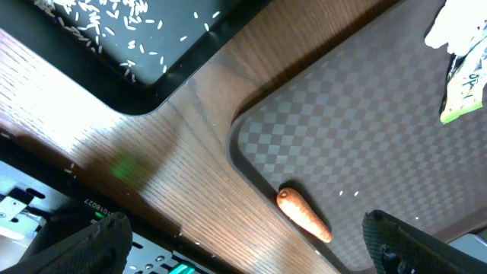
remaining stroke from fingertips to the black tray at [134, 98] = 12.1 cm
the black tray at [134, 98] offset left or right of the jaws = 8.9 cm left
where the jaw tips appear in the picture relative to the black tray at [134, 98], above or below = below
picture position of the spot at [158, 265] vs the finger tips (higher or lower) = lower
